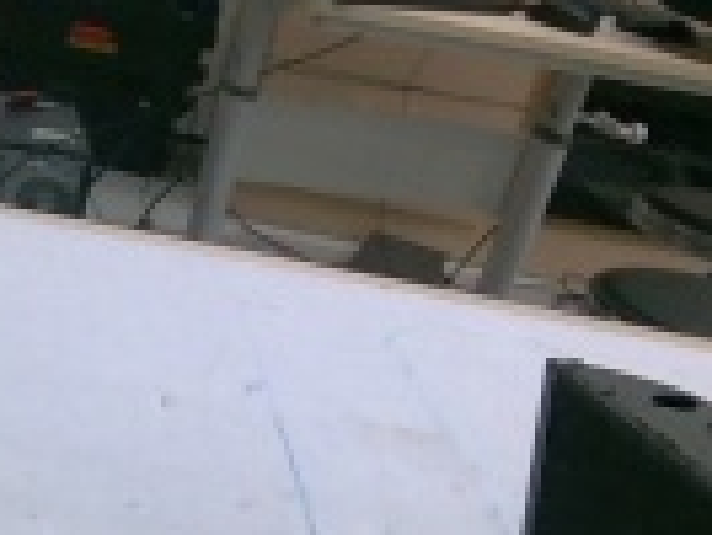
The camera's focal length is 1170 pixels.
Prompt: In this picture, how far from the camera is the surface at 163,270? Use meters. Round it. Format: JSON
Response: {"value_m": 0.44}

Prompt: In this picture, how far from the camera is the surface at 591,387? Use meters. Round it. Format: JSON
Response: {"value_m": 0.11}

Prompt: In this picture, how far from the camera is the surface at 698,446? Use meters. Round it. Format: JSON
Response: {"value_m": 0.10}

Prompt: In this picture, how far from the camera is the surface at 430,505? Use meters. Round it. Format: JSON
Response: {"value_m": 0.32}

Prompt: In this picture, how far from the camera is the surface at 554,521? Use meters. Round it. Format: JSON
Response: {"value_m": 0.13}

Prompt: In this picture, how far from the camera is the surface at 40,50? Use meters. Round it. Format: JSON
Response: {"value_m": 2.72}

